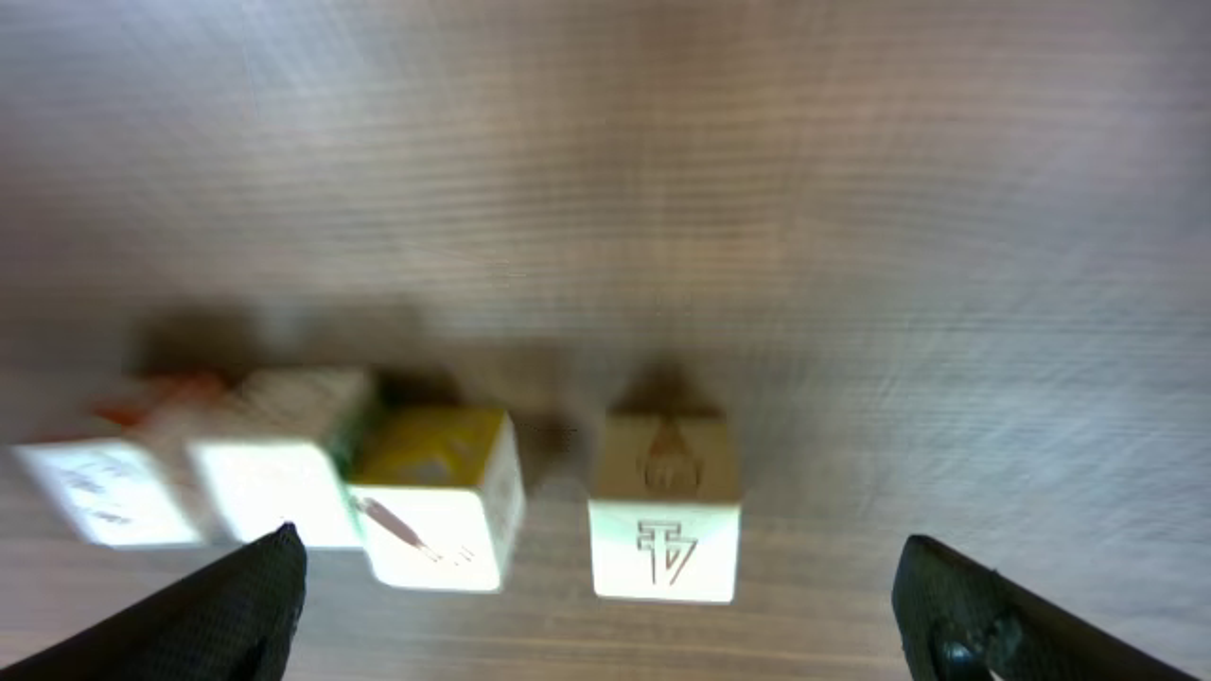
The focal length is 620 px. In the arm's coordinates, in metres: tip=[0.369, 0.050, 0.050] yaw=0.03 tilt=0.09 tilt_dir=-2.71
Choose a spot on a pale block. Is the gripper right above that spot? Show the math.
Pale block: pixel (666, 473)
Spot straight below the gripper: (620, 376)
Gap right in the image ≈ 0.012 m
Gap up in the image ≈ -0.013 m
Image right, in the arm's axes = (cos(yaw), sin(yaw)) = (cos(0.03), sin(0.03)) = (1.000, 0.030)
Image up, in the arm's axes = (-sin(yaw), cos(yaw)) = (-0.030, 1.000)
Move = gap right * image right + gap up * image up = 0.012 * (1.000, 0.030) + (-0.013) * (-0.030, 1.000) = (0.012, -0.013) m
Target = tip + move = (0.369, 0.050) + (0.012, -0.013) = (0.381, 0.037) m
Distance to move = sqrt(0.012^2 + (-0.013)^2) = 0.018 m
Lined up (within 0.02 m)? 0.018 < 0.02, so yes
